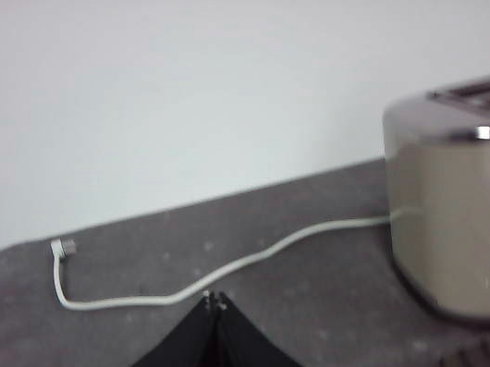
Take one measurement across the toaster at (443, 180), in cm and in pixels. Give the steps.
Physical size ~ 20.3 cm
Edge pixels: (443, 87), (443, 310)
Size in the image = 310 - 87 = 223 px
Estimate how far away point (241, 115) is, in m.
0.74
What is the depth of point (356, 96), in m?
0.75
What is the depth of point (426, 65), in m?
0.74
